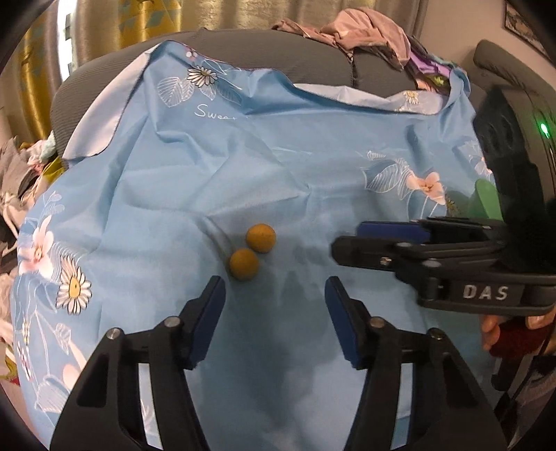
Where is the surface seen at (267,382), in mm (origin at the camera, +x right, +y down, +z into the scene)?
(-8, 114, 125)

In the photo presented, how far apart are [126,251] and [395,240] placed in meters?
0.216

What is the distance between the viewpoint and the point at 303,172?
0.256 meters

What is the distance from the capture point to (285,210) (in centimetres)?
21.5

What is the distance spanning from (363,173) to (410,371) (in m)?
0.232

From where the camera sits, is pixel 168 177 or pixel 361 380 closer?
pixel 361 380

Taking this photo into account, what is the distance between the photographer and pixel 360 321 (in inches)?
3.03

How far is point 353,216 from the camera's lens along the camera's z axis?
24.0 cm

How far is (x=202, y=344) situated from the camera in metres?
0.075

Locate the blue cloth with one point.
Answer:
(278, 156)

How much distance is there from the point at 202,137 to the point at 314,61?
13.49 inches

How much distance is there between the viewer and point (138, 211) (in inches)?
7.01

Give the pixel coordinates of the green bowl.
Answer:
[484, 201]

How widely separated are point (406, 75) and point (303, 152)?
0.563 m

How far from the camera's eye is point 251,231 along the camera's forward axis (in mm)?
194

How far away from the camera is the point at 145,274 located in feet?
0.503

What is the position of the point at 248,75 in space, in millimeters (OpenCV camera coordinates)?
(-56, -286, 325)

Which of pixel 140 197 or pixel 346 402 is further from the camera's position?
pixel 140 197

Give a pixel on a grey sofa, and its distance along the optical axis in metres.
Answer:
(243, 45), 0.324 metres

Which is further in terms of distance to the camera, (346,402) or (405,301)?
(405,301)
